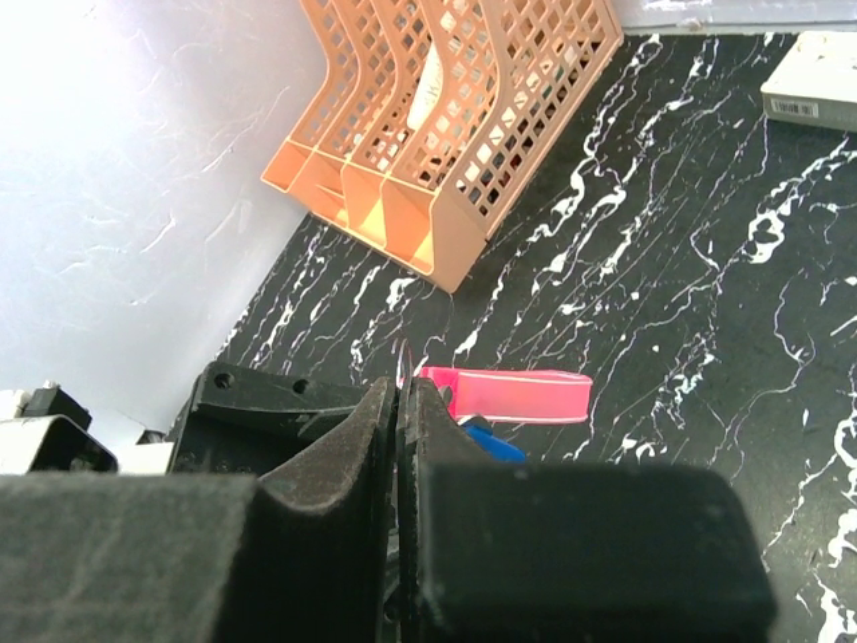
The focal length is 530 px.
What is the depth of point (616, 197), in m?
0.466
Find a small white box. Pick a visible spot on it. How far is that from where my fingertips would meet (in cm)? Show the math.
Where the fingertips would meet: at (400, 385), depth ≈ 14.9 cm
Small white box: at (810, 90), depth ≈ 36.7 cm
Ahead = object depth - fingertip depth = 36.7 - 14.9 = 21.8 cm
Right of the fingertips ≈ 27.7 cm
Down from the fingertips ≈ -18.3 cm
Total distance = √(ahead² + right² + down²) = √(21.8² + 27.7² + (-18.3)²) = 39.7 cm
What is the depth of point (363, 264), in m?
0.639
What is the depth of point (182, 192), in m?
0.676
